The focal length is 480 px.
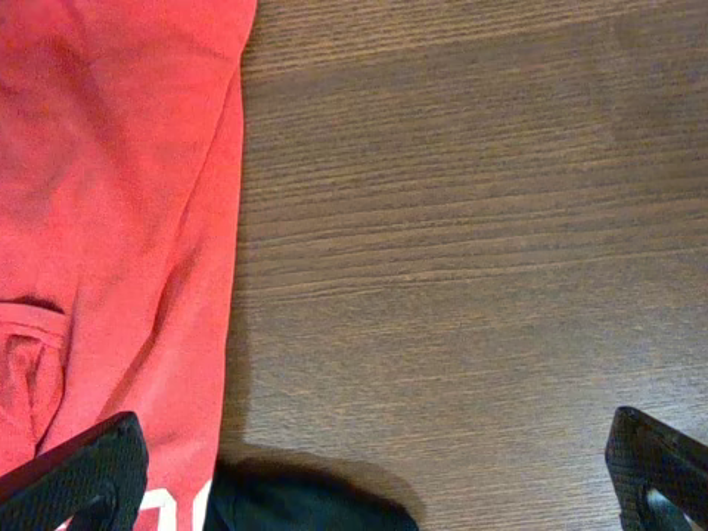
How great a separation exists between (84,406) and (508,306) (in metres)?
0.195

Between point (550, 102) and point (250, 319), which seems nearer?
point (550, 102)

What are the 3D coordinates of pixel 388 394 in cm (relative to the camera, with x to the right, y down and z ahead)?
(1.7, 6.2, 22.8)

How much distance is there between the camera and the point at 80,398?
21.8cm

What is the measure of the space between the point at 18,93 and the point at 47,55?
0.021 metres

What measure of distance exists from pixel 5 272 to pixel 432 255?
19.0 centimetres

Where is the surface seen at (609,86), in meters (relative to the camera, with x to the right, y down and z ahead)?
(0.111, -0.078, 0.200)

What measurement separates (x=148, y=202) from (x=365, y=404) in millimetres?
135

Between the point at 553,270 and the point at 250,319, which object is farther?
the point at 250,319

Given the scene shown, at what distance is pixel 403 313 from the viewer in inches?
8.78

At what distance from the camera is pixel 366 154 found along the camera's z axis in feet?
0.712

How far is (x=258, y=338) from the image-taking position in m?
0.234

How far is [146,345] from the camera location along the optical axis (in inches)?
8.49

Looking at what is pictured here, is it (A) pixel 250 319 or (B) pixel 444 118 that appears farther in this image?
(A) pixel 250 319

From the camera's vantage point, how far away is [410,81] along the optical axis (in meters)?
0.211

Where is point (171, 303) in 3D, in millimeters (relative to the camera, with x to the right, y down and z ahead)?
(-80, 17, 216)

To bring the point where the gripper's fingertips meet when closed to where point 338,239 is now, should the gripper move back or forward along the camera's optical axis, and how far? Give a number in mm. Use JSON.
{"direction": "forward", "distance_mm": 128}

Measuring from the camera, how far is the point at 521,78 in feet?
0.671

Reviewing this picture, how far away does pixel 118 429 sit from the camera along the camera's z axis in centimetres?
8.8

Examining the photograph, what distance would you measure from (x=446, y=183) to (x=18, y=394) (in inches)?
8.15

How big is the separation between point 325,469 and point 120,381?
0.104 m

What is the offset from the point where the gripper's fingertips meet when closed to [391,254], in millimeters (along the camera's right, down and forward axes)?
(13, -39, 125)

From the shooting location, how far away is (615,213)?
0.206 metres

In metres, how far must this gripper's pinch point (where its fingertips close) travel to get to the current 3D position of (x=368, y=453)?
0.150

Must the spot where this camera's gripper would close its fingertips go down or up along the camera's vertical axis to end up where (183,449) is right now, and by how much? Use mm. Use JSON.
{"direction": "down", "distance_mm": 49}
